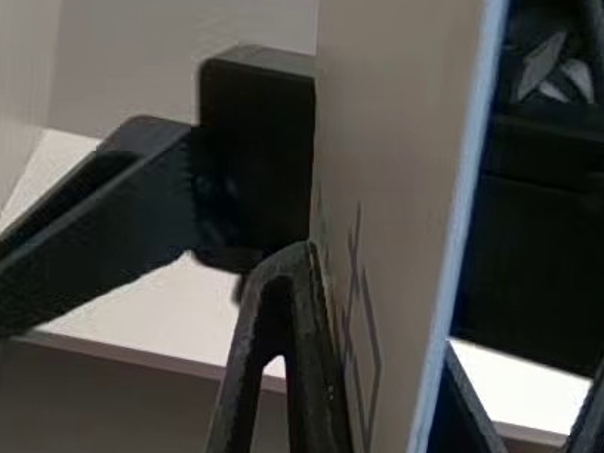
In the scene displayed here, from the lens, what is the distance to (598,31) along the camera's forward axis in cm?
23.3

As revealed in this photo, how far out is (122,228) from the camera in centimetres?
21.4

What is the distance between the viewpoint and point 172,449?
1271 millimetres

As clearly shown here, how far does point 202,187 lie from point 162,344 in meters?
0.735

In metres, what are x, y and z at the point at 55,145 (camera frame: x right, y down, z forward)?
(-0.326, -0.104, 1.261)

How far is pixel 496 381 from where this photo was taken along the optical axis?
39.04 inches

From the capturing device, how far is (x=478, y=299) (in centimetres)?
22.4

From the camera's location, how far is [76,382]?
1326 mm

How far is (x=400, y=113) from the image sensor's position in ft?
0.287

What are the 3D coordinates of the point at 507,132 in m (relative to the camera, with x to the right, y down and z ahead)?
(0.043, -0.020, 0.212)

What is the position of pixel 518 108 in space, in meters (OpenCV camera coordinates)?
(0.048, -0.026, 0.222)

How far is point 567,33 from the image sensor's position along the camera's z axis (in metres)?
0.234

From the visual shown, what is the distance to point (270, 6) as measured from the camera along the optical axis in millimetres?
1248
